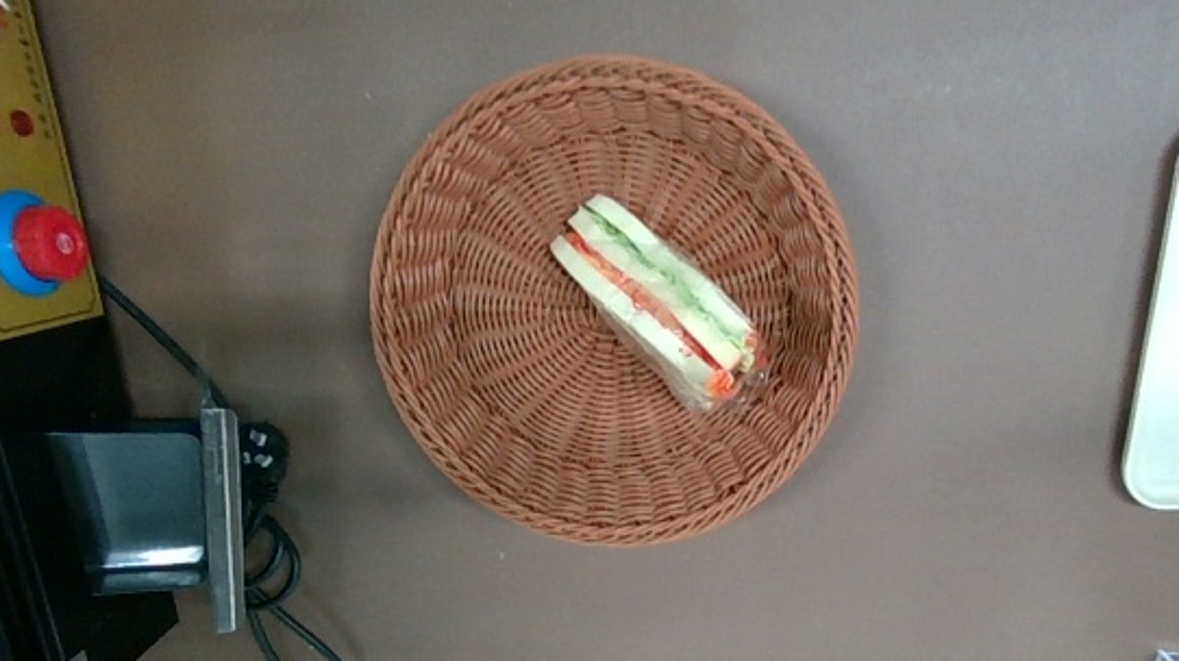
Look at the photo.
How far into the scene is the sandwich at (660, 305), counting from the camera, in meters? 0.456 meters
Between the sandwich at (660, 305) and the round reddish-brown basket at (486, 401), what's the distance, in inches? 6.5 inches
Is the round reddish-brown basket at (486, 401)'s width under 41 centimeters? Yep
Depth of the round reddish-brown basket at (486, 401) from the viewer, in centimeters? 56.1 centimeters
